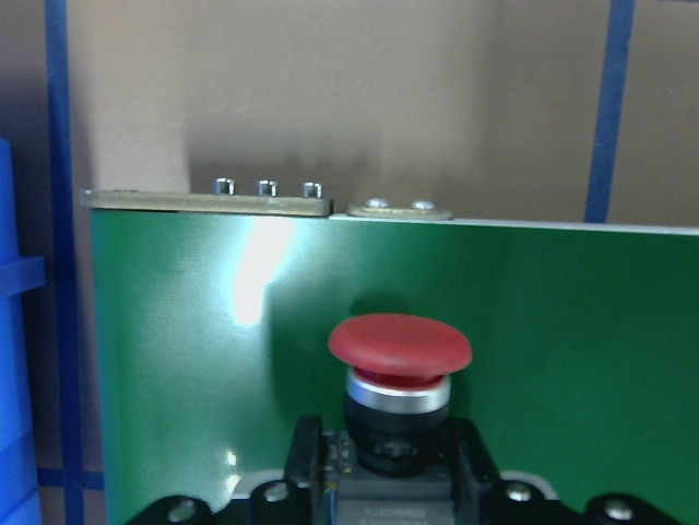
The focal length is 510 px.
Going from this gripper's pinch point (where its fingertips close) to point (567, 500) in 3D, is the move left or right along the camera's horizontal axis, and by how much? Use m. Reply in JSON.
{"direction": "right", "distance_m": 0.061}

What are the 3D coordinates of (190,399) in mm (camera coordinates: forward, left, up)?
(171, 54, -45)

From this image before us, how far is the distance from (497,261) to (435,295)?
22 mm

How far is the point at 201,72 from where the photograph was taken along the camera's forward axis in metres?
0.219

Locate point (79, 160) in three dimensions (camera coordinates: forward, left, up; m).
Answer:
(0.227, 0.123, 0.047)

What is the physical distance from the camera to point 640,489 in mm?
171

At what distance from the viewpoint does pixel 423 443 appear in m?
0.137

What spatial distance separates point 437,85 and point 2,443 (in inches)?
9.74

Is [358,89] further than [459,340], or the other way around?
[358,89]

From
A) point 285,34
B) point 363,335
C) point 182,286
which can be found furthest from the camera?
point 285,34

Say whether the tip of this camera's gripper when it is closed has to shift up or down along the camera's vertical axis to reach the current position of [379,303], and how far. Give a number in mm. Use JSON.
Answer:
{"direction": "up", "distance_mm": 45}

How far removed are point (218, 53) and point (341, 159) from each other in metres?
0.069

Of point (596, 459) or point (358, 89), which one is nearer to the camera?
point (596, 459)

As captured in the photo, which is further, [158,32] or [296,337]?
[158,32]

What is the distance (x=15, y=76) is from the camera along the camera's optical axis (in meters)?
0.222

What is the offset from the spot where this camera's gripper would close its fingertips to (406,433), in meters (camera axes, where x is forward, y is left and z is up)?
(-0.025, -0.002, 0.012)

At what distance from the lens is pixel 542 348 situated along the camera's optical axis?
0.164m

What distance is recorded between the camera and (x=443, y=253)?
16.0 centimetres

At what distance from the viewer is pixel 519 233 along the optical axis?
0.157 meters

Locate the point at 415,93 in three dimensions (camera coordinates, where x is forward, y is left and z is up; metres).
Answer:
(0.218, -0.027, 0.073)

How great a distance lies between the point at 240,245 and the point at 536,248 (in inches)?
3.67

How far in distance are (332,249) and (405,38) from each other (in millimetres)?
109

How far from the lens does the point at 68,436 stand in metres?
0.250

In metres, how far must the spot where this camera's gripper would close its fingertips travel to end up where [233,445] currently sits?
0.055

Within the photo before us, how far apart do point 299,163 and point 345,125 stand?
26mm

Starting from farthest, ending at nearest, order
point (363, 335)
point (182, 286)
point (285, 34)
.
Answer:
point (285, 34) → point (182, 286) → point (363, 335)

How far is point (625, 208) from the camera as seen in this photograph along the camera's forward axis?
0.222 metres
